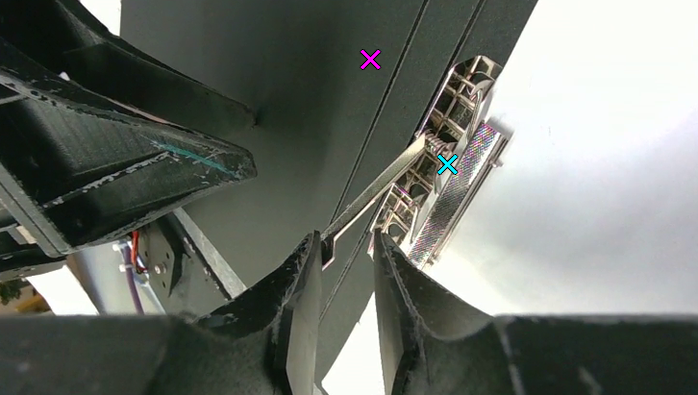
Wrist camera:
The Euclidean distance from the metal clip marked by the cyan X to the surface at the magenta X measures 2.1 in.
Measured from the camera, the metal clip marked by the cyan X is 5.9 in away.
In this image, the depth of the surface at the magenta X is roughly 6.6 in.
